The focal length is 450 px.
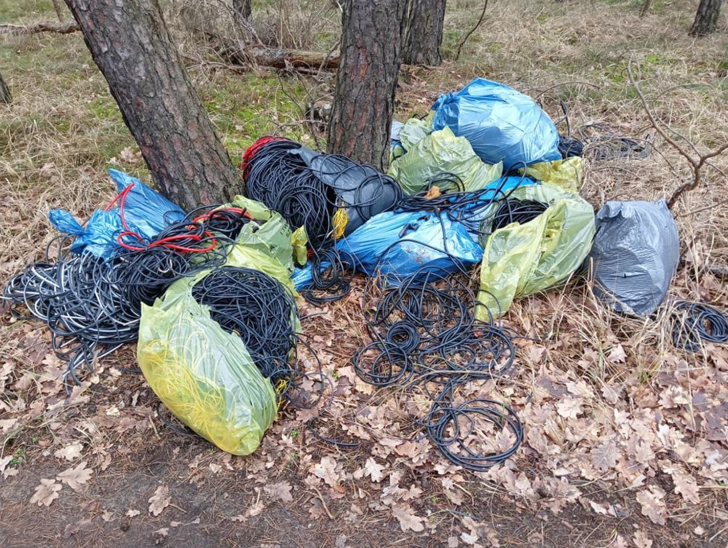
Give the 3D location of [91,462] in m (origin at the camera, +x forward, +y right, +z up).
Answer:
(2.31, -1.38, -0.96)

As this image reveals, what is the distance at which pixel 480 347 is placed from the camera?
9.49ft

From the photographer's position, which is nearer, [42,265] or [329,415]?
[329,415]

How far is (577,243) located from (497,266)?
23.6 inches

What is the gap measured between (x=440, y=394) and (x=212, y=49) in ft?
18.4

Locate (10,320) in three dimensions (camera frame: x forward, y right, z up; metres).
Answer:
(3.03, -2.36, -0.31)

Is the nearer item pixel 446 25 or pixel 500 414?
pixel 500 414

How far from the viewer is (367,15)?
10.6ft

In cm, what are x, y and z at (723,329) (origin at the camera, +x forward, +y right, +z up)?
(294, 232, -36)

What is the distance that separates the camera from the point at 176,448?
7.75 ft

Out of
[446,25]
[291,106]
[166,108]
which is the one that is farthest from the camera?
[446,25]

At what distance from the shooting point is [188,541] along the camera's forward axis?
2.01 m

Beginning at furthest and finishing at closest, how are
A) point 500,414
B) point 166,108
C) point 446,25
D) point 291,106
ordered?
point 446,25 > point 291,106 > point 166,108 > point 500,414

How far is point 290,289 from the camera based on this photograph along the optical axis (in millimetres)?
3072

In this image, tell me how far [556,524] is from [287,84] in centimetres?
555

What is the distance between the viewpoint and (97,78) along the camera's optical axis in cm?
587

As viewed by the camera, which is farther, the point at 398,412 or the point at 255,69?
the point at 255,69

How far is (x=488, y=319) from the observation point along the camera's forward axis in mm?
2986

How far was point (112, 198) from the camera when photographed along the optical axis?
12.5ft

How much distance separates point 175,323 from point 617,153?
4.30 metres

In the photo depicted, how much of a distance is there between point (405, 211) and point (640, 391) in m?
1.87

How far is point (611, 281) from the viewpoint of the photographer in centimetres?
304

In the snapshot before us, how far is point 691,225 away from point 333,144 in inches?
112
